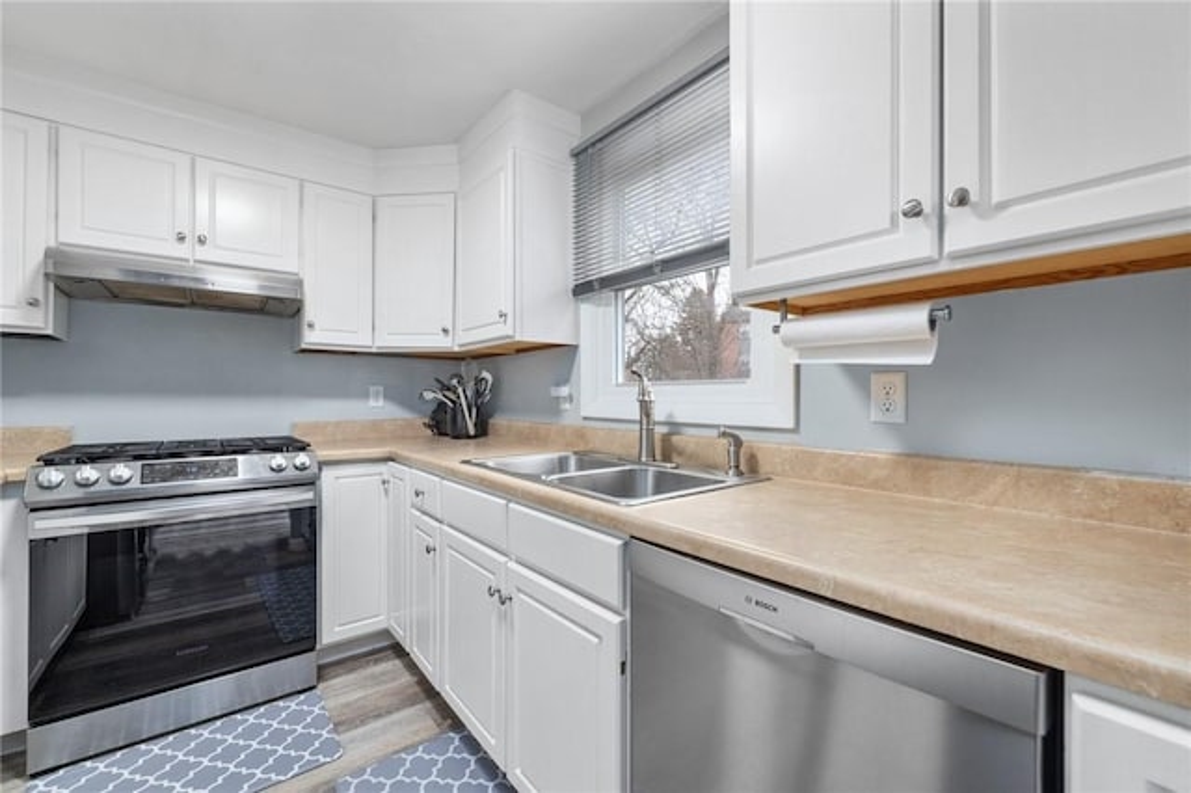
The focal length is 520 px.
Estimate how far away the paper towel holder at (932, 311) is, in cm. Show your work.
Edge pixels: (780, 320), (952, 315)
Physical size ~ 32.8 cm
Size in pixels = sqrt((952 - 780)**2 + (320 - 315)**2) = 172 px
Distance from the camera = focal length * physical size / size in pixels = 520 * 32.8 / 172 = 99.2 cm
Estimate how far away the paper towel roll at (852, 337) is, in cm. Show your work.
Edge pixels: (777, 333), (938, 333)
Physical size ~ 33.6 cm
Size in pixels = 938 - 777 = 161 px
Distance from the camera = focal length * physical size / size in pixels = 520 * 33.6 / 161 = 108.5 cm
